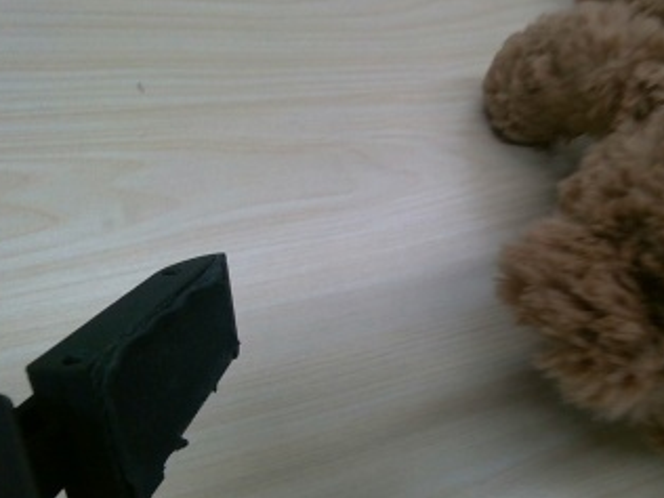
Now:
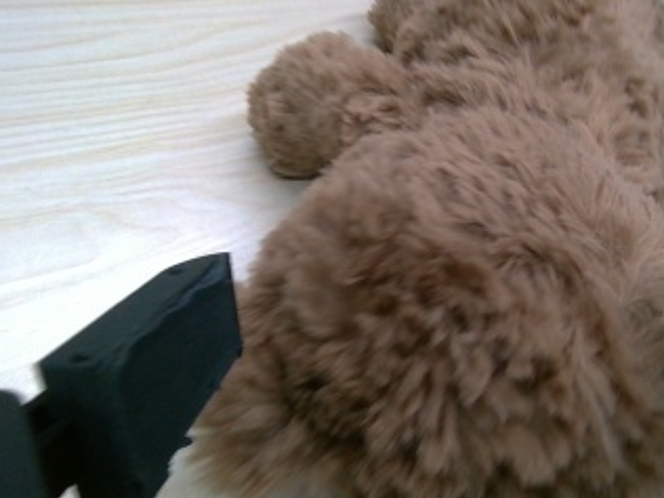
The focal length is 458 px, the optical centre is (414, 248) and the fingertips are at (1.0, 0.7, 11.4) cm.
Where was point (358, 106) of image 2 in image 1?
[645, 72]
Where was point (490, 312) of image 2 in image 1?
out of view
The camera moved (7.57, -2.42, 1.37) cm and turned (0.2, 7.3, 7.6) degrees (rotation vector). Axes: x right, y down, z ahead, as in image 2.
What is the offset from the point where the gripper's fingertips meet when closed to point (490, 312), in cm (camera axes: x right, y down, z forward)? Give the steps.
Same point in image 1: out of view, so can't triangulate
Estimated depth ≈ 8.7 cm
Right of the camera = (x - centre x) · depth / focal length = (490 - 414) · 8.7 / 458 = 1.4 cm
Down from the camera = (y - centre y) · depth / focal length = (312 - 248) · 8.7 / 458 = 1.2 cm
From the fingertips = (right, down, depth) - fingertips = (1.4, 1.2, 8.7) - (1.0, 0.7, 11.4) = (0.4, 0.5, -2.7) cm
Is that point where the fingertips would close? maybe
